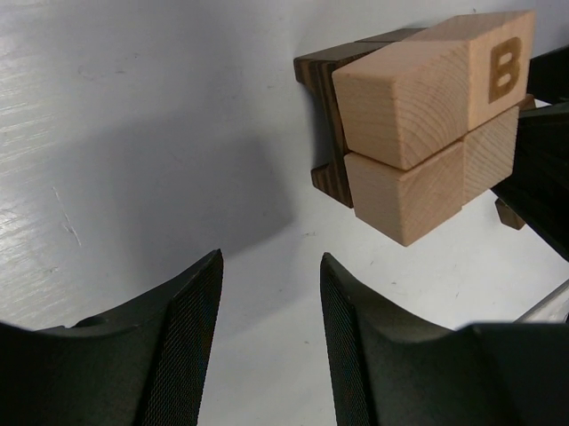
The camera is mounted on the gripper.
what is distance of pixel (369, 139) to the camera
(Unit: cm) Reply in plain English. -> Pixel (369, 139) appears at a camera distance of 11.6 cm.
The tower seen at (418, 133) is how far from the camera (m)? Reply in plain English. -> In this image, the depth of the tower seen at (418, 133) is roughly 0.105 m.
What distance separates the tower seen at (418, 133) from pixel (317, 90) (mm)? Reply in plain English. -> The real-world distance between the tower seen at (418, 133) and pixel (317, 90) is approximately 45 mm.
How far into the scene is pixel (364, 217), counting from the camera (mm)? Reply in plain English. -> The estimated depth of pixel (364, 217) from the camera is 133 mm.
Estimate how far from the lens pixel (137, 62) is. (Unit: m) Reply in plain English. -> In camera coordinates, pixel (137, 62) has a depth of 0.115 m.
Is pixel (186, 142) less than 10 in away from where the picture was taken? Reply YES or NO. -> YES.
